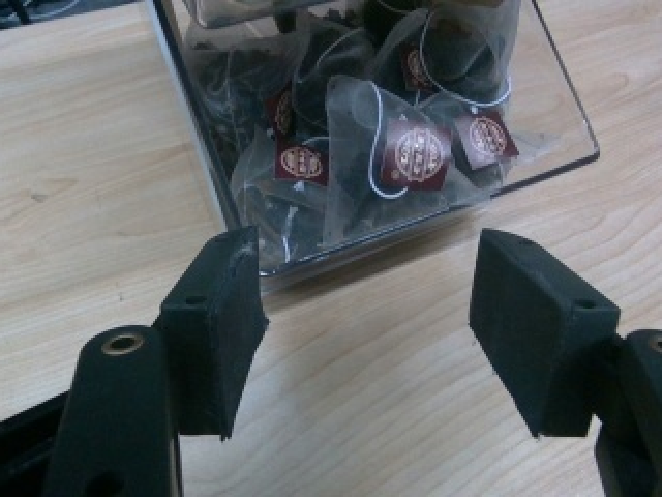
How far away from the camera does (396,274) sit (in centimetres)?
22.1

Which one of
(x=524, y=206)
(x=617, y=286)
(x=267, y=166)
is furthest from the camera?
(x=524, y=206)

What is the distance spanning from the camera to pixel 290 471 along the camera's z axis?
6.70 inches

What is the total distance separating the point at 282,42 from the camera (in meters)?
0.168

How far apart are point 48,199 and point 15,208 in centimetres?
1.8

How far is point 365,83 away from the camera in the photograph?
0.135m

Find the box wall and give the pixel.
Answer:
(224, 197)

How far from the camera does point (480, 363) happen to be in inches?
7.67

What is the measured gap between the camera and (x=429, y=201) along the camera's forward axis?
5.58 inches

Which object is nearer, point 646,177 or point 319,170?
point 319,170

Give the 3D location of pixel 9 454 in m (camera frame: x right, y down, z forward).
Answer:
(-0.045, 0.029, 0.061)

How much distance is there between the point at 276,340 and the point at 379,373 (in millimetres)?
48

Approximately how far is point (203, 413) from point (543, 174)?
0.437 ft

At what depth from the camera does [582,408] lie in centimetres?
7.8

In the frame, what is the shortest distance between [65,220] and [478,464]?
233mm

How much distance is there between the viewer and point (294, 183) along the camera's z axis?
5.99 inches

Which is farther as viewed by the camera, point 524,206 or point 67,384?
point 524,206

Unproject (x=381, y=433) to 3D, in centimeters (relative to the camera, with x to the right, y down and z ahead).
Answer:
(2.0, 7.4, 17.8)
